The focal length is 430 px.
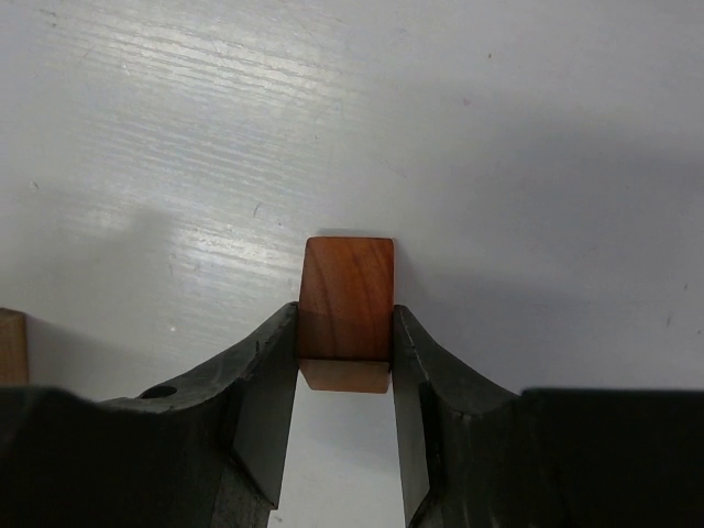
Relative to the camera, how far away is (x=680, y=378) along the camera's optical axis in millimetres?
154

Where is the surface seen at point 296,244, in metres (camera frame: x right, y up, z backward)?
(-0.023, 0.006, -0.153)

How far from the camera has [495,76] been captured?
0.133 metres

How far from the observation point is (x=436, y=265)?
0.496ft

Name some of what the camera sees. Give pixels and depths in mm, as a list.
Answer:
- reddish-brown block (349, 281): 138 mm
- matt white worktop (517, 132): 137 mm

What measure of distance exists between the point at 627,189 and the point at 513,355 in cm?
6.8

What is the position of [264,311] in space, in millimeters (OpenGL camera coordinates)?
(-36, -19, -162)

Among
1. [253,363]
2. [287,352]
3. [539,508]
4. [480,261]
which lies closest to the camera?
[539,508]

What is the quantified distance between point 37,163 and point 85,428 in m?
0.153

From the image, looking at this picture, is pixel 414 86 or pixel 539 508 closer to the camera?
pixel 539 508

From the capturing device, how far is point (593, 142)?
0.446ft

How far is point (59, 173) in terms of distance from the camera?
0.154m

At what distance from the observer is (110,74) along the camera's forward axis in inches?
5.64

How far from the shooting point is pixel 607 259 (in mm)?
145

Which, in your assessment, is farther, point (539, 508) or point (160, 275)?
point (160, 275)

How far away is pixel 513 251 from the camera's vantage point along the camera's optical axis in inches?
5.80

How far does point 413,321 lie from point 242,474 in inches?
2.48
